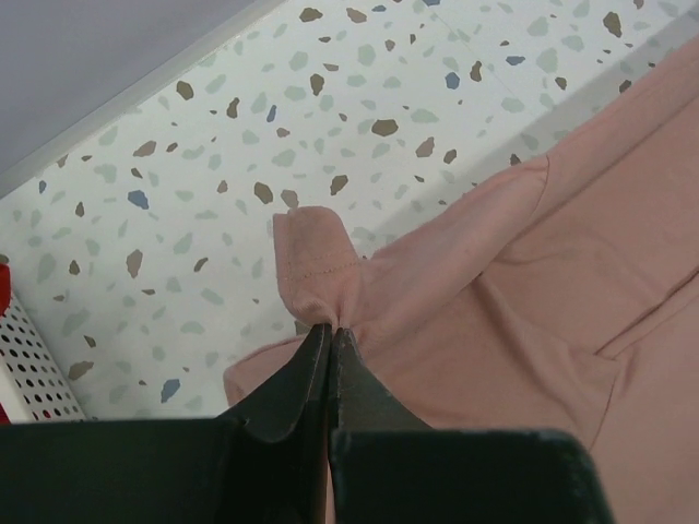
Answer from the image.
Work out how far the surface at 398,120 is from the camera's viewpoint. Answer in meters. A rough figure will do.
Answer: Approximately 0.35 meters
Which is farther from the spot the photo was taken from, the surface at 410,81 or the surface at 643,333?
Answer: The surface at 410,81
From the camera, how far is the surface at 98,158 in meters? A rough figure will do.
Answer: Approximately 0.35 meters
